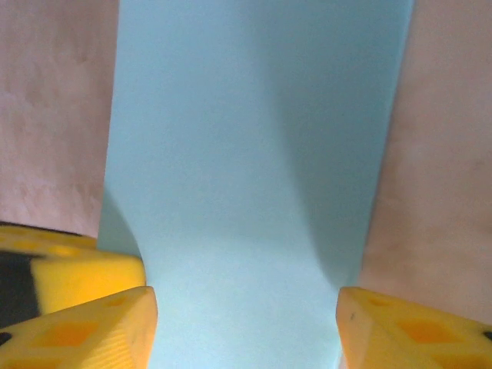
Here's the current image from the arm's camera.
The thin teal paper sheet located at (251,104) is the target. How far do I shift sideways and vertically to align? Measure in centimeters. Digits only. Use signs: + is right and up.
Answer:
(0.1, 5.4)
How far from the camera would you say the thin teal paper sheet located at (251,104) is? Measure in centimeters. Digits only.
Answer:
10.1
